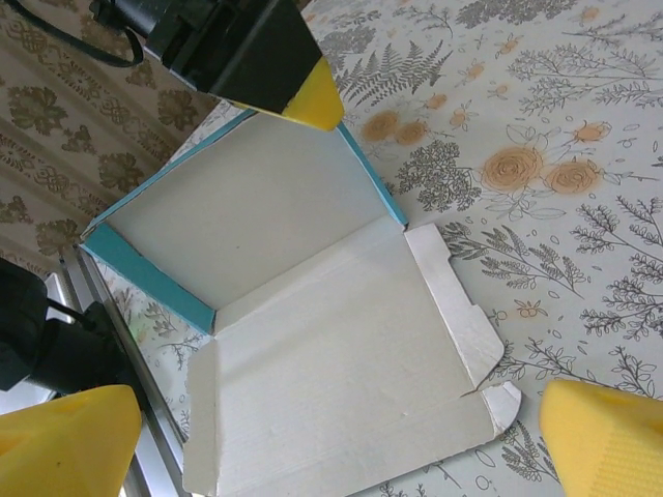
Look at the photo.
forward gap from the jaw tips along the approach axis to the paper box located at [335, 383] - 13.9 centimeters.
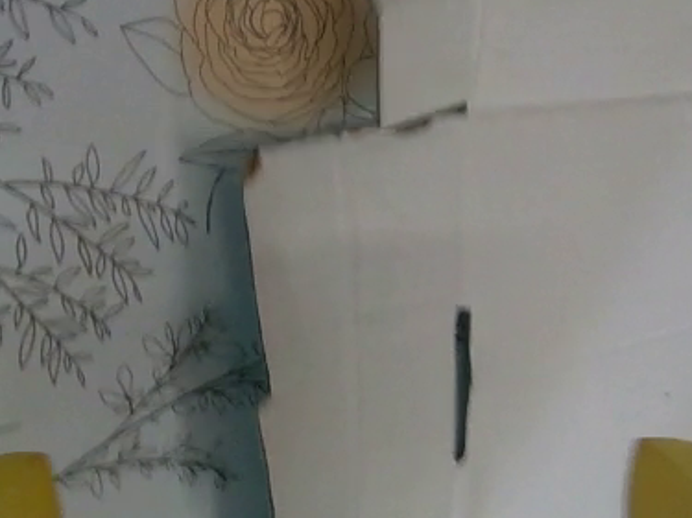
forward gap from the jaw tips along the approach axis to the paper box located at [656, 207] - 9.7 centimeters.
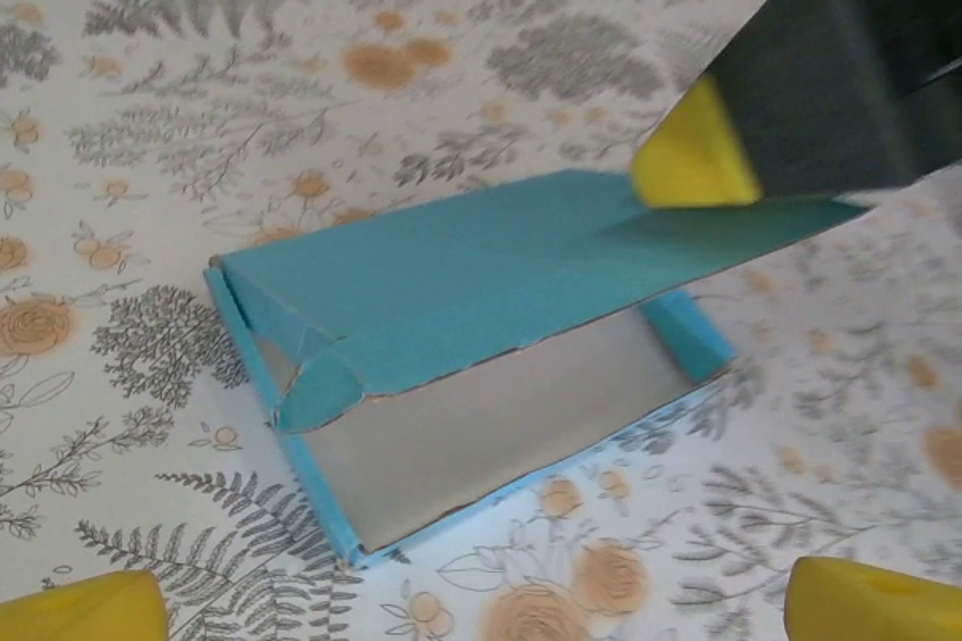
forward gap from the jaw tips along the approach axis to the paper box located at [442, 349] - 6.3 centimeters.
